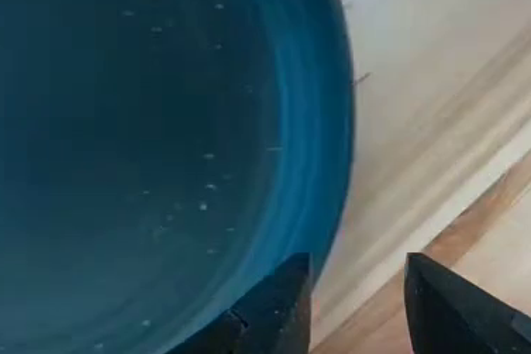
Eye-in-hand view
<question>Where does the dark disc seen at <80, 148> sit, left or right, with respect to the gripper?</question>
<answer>Left</answer>
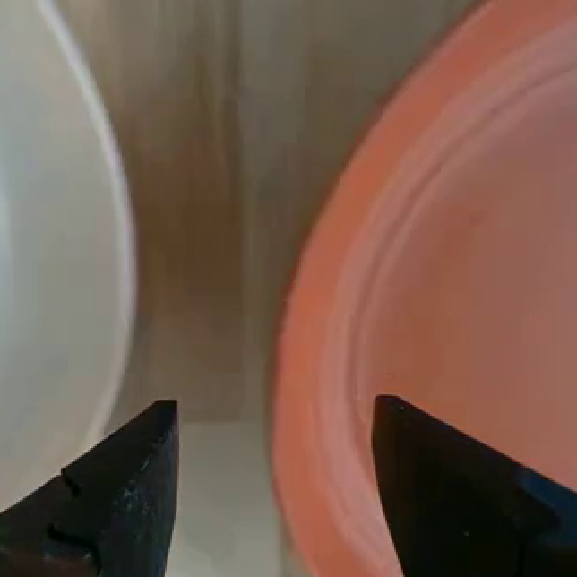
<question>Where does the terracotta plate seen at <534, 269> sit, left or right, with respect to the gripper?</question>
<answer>Right</answer>
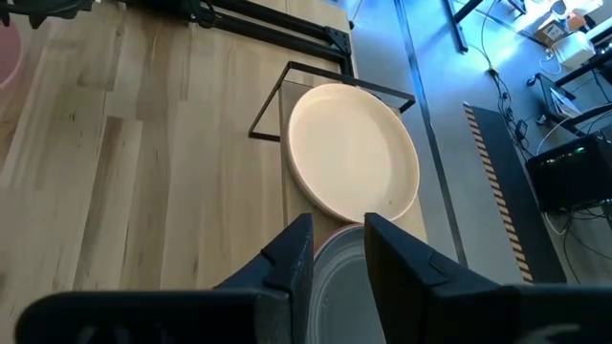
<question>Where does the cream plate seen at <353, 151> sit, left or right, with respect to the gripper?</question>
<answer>Right</answer>
